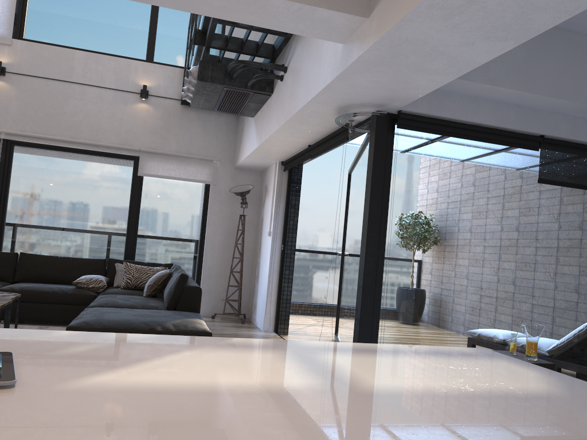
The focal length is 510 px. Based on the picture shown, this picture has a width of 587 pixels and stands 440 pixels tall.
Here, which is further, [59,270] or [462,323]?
[59,270]

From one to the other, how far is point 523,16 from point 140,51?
571 centimetres

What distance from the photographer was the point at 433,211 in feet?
12.6

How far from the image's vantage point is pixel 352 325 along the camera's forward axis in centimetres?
429

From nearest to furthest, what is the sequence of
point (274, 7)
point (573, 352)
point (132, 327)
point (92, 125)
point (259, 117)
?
point (274, 7)
point (132, 327)
point (573, 352)
point (259, 117)
point (92, 125)

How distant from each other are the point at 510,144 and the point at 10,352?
12.3ft

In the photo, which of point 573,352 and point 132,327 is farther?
point 573,352

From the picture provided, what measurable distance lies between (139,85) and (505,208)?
4885mm

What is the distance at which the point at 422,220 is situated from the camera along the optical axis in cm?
380

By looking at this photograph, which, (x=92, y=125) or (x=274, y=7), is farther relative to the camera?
(x=92, y=125)

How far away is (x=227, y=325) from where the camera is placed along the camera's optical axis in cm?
626

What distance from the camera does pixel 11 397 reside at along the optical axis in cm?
81

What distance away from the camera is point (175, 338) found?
56.1 inches

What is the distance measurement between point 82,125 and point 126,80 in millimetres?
817

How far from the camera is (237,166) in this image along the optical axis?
6816 mm

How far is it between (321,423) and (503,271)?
353 cm

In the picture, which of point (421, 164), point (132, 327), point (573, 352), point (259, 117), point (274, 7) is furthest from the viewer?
point (259, 117)

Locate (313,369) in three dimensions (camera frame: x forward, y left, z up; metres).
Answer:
(1.20, -0.05, -0.33)

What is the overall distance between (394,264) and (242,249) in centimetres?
327

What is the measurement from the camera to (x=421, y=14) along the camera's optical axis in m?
2.20

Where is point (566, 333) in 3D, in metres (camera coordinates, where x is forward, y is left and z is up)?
(4.12, -2.21, -0.86)

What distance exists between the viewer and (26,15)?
641cm

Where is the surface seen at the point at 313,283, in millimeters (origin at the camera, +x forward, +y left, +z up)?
(8427, -328, -930)
